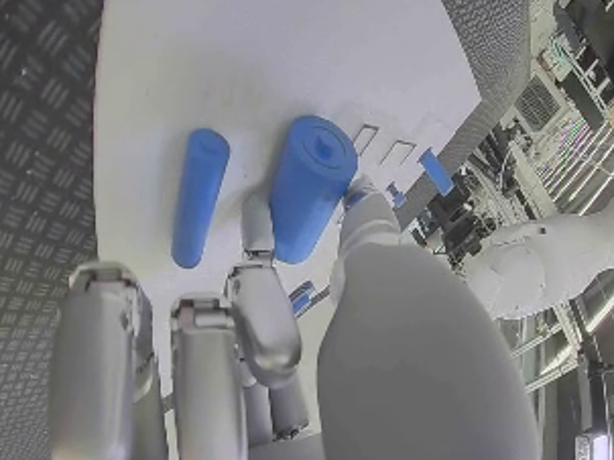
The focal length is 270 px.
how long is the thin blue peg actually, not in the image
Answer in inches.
2.0 in
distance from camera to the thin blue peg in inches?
3.4 in
